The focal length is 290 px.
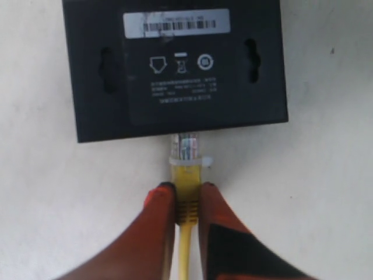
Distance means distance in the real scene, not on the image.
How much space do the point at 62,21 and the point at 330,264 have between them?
0.553ft

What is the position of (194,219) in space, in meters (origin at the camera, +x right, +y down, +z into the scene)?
(0.004, 0.038, 0.118)

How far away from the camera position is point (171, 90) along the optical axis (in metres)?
0.103

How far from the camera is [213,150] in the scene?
134 millimetres

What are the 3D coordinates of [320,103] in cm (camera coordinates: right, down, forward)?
(6.6, -1.1, 14.0)

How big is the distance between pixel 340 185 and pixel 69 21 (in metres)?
0.140

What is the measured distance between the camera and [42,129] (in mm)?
123

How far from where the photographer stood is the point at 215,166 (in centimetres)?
13.4

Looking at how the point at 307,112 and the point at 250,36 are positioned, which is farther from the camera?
the point at 307,112

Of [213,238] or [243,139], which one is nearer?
[213,238]

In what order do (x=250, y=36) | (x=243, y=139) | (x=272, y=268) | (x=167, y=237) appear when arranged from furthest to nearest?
(x=243, y=139) > (x=250, y=36) > (x=167, y=237) > (x=272, y=268)

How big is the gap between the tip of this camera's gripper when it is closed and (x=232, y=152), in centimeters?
3.2

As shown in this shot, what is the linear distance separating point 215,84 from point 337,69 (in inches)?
2.90

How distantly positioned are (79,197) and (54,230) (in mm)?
17

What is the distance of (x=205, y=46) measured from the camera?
0.104 metres

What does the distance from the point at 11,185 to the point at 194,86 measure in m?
0.088

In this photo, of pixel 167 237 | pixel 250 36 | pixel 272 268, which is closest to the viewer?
pixel 272 268

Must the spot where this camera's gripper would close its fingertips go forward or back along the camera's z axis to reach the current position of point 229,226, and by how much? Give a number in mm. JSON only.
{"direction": "back", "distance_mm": 36}

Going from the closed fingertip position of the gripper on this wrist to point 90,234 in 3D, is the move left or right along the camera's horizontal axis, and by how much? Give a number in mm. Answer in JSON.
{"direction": "left", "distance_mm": 43}

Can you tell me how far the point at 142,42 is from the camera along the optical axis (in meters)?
0.101

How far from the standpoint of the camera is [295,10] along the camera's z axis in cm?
13.8

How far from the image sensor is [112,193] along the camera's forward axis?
12.8cm

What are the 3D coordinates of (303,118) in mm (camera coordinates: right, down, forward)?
(57, -4, 139)

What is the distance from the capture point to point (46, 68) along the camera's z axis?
0.123 meters

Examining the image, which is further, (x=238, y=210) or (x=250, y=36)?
(x=238, y=210)

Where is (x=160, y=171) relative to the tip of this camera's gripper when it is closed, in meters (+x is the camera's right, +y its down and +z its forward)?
(-0.013, -0.012, 0.011)
